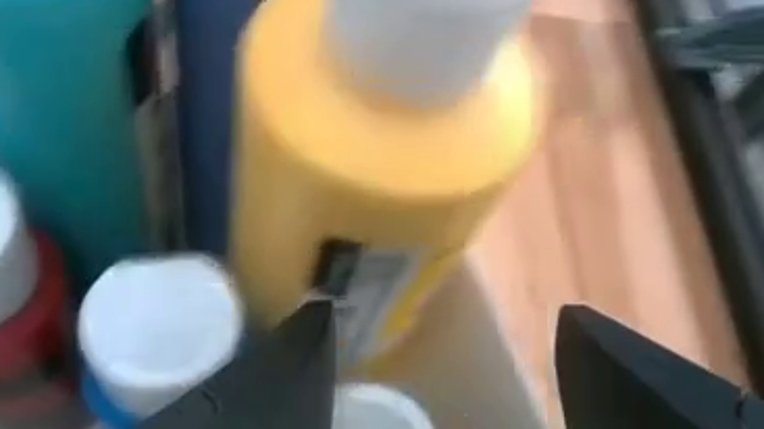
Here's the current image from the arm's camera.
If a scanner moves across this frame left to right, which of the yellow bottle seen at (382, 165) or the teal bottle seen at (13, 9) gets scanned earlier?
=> The teal bottle.
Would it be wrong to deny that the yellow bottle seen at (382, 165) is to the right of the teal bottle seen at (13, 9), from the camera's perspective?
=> Yes.
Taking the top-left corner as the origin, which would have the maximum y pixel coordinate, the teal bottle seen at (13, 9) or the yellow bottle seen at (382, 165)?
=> The yellow bottle.
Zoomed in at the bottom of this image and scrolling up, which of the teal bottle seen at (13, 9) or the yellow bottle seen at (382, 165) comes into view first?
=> The yellow bottle.
